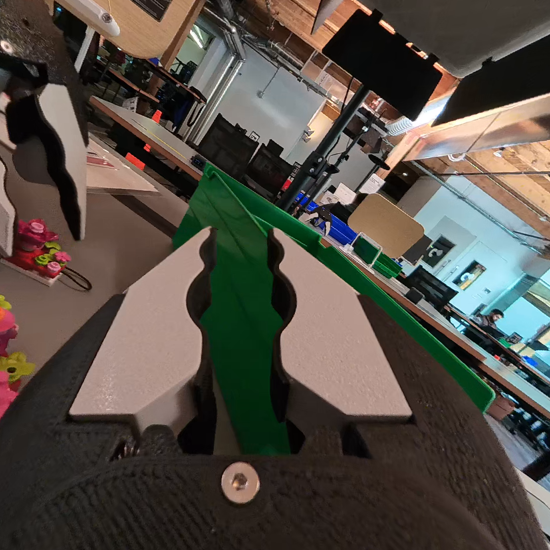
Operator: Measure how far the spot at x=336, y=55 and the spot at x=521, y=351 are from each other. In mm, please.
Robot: Roughly 6142 millimetres in a straight line.
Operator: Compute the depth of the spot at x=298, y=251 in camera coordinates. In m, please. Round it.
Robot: It's roughly 0.12 metres from the lens.
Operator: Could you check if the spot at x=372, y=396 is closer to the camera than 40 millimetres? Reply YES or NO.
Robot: NO
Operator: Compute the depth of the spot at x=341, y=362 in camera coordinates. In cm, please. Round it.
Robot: Roughly 8 centimetres from the viewpoint.
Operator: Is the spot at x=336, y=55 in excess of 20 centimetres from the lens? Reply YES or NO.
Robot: YES
